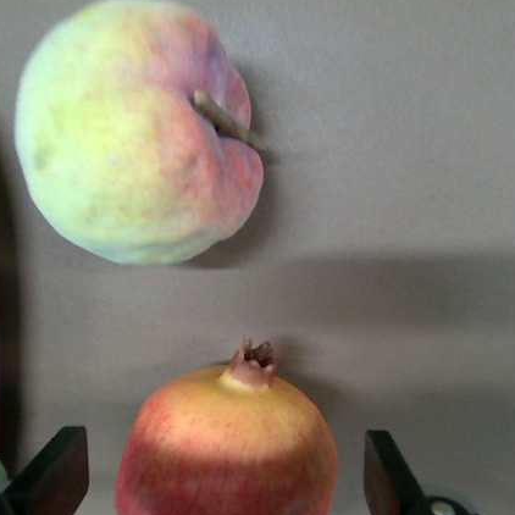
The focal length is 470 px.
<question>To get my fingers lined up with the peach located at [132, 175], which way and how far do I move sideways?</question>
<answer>0.023 meters left</answer>
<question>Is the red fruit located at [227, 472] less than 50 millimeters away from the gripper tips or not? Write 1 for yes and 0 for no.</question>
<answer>1</answer>
